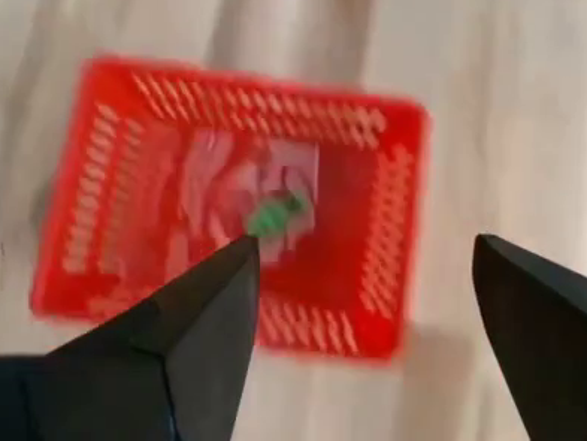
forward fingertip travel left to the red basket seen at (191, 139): 15.0cm
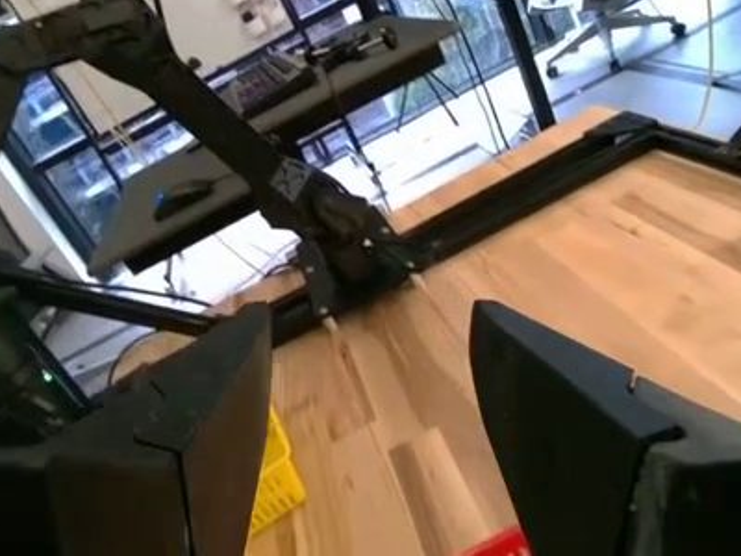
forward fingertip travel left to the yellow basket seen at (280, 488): 25.9cm
